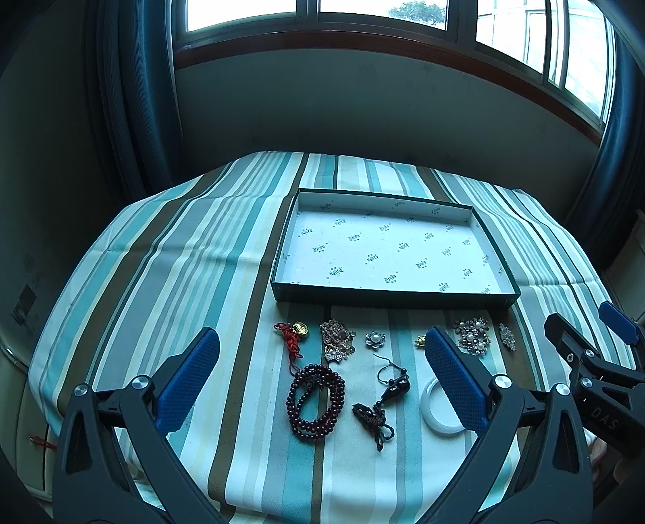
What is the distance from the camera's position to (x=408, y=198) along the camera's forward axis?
0.408 meters

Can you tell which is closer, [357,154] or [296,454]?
[296,454]

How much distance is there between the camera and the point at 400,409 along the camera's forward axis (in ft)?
0.670

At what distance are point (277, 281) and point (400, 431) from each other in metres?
0.216

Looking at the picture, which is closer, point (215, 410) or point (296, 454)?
point (296, 454)

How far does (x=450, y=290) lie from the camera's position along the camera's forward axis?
307 millimetres

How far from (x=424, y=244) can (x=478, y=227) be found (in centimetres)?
12.4

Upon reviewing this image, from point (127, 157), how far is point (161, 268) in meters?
0.586

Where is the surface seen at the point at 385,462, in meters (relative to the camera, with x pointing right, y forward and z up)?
(0.057, 0.166, -0.184)

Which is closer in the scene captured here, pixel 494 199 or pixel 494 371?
pixel 494 371

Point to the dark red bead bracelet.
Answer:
(317, 397)

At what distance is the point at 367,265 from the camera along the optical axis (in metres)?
0.338

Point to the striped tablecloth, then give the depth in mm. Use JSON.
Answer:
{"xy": [194, 258], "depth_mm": 339}

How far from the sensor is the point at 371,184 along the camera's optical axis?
1.664 feet

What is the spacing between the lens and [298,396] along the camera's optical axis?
215 mm

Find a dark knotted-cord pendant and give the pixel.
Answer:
[383, 399]

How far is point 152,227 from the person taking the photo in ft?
1.289

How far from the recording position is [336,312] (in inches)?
11.23

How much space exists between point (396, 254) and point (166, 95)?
0.895 meters

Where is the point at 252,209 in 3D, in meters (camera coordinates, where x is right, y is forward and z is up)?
(-0.126, 0.428, 0.094)
